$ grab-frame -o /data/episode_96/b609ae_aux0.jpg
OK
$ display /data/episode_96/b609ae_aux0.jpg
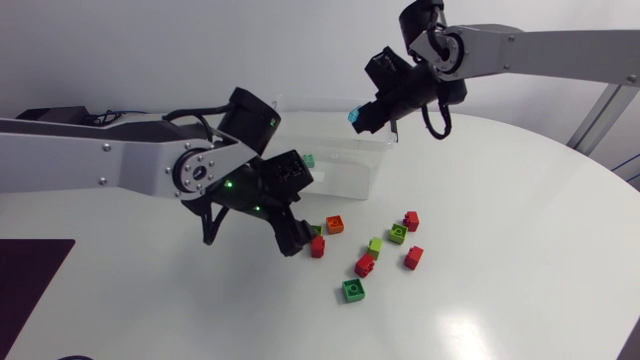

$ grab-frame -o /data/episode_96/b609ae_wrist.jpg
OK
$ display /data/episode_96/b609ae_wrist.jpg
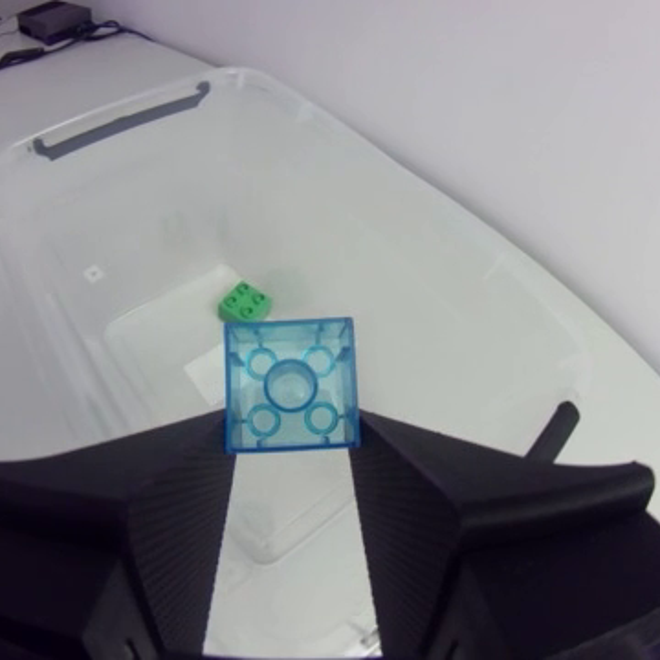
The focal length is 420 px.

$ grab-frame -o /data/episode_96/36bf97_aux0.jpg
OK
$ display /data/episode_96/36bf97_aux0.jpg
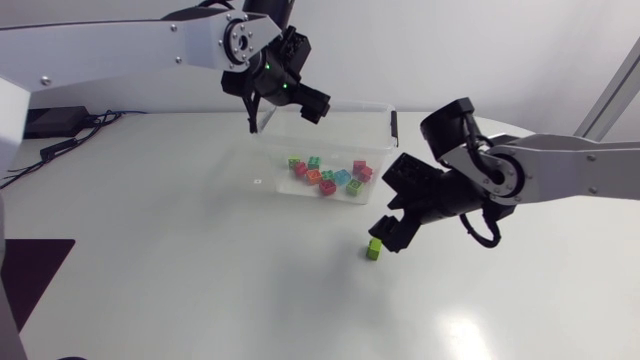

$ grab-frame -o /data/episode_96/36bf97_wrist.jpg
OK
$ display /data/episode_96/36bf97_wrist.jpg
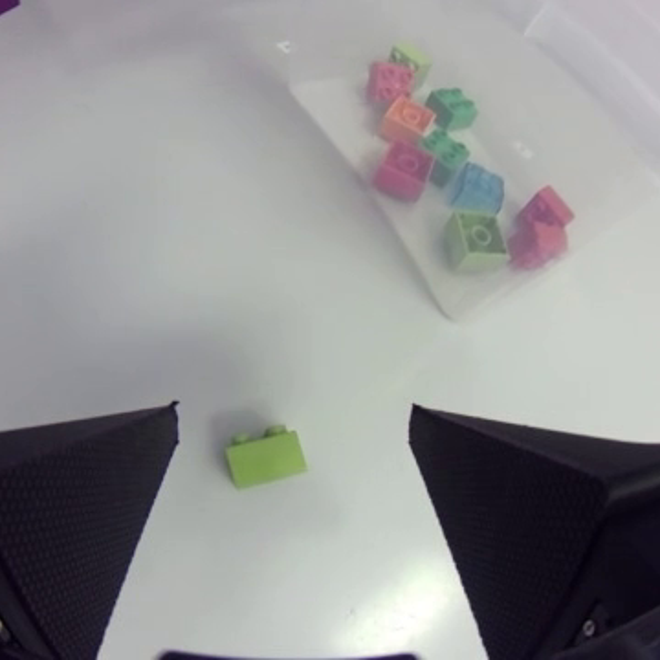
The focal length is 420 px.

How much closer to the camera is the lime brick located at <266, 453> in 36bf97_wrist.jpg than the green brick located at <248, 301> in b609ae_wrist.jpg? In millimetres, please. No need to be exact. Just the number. 160
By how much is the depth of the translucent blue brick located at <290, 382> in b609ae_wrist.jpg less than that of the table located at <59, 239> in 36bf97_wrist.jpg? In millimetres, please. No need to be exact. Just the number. 130
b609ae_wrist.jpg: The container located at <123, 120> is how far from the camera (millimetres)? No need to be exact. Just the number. 219
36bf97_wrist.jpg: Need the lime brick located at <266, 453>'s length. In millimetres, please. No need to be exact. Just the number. 32
